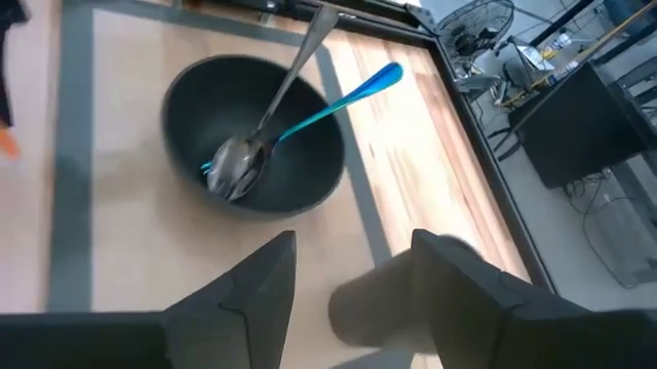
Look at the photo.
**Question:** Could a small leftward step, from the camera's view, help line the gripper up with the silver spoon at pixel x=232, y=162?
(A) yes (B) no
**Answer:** (A) yes

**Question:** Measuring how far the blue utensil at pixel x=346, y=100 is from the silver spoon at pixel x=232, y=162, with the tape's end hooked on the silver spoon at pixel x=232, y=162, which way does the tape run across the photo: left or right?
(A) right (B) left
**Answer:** (A) right

